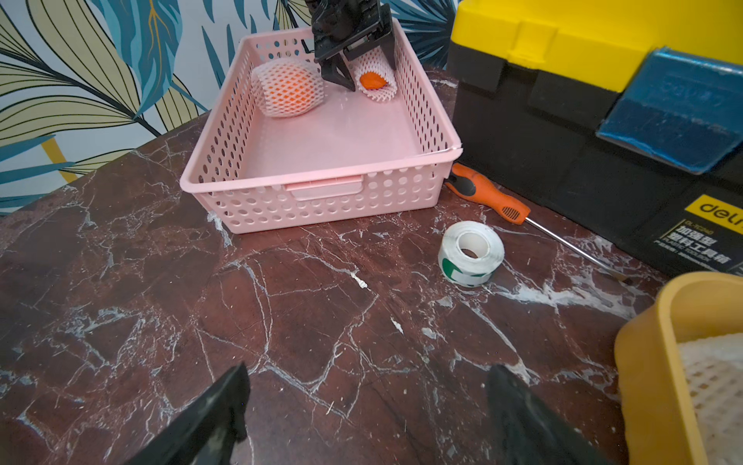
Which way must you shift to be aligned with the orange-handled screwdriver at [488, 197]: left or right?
right
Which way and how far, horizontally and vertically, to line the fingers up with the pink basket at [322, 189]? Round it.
left by 4 cm, up by 1 cm
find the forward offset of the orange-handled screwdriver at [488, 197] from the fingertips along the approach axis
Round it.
20 cm
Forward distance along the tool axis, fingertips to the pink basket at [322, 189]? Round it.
17 cm
